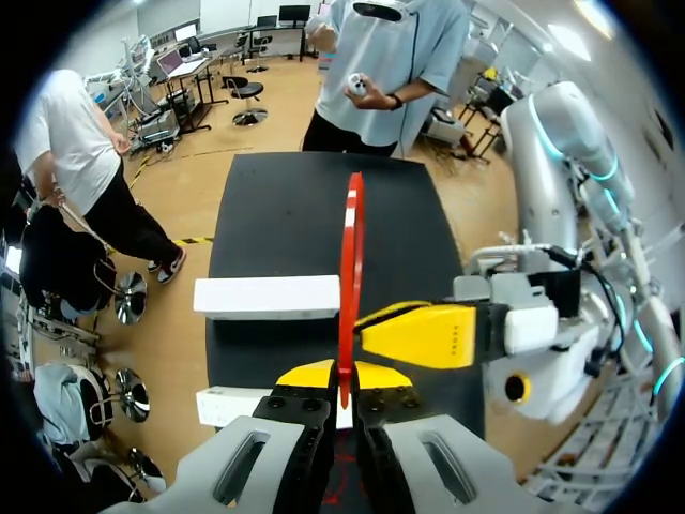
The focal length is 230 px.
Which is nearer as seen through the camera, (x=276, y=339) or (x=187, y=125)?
(x=276, y=339)

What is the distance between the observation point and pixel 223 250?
1.649 feet

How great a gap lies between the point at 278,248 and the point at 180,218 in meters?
1.332

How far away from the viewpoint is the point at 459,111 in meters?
2.485

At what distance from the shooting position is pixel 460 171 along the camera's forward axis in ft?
6.761

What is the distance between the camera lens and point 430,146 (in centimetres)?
212.7

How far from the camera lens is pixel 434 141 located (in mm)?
2181

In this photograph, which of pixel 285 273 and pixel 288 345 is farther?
pixel 285 273

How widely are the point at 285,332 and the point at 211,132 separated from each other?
225.9 cm

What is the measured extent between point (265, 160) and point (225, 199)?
0.630 ft

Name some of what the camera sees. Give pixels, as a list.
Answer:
- thin red strap [352, 258]

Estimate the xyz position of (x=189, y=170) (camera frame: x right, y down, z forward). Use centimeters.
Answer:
(-133.6, -79.3, 146.9)

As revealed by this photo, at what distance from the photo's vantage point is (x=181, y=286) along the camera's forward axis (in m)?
1.141

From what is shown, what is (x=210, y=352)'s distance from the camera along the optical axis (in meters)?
0.407

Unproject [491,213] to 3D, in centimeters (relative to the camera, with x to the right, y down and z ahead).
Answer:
(144.8, -50.6, 190.6)

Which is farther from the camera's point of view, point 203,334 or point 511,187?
point 511,187

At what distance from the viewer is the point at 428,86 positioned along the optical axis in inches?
19.19

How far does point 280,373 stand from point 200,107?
293.5 centimetres
